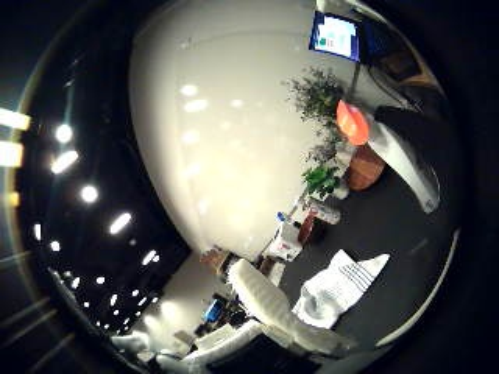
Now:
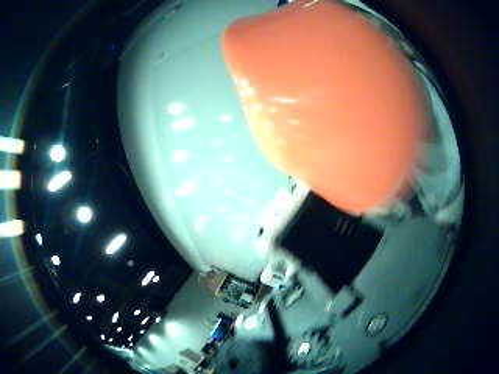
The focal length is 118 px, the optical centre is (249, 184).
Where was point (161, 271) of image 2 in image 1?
[162, 251]
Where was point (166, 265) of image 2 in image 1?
[167, 244]
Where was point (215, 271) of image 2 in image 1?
[217, 251]
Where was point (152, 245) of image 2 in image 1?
[154, 224]
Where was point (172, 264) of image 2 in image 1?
[173, 242]
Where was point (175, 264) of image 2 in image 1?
[175, 244]
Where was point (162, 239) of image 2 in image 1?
[165, 219]
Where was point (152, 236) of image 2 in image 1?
[155, 215]
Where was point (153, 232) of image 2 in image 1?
[157, 212]
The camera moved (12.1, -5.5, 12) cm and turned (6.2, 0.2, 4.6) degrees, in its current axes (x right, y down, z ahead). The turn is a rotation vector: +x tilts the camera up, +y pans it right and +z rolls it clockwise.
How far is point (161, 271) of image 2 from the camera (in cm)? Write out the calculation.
In image 1: (162, 251)
Lens distortion: too large to triangulate
Estimated depth ≈ 319.5 cm
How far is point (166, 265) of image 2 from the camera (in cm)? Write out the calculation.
In image 1: (167, 244)
Lens distortion: too large to triangulate
Estimated depth ≈ 346.7 cm
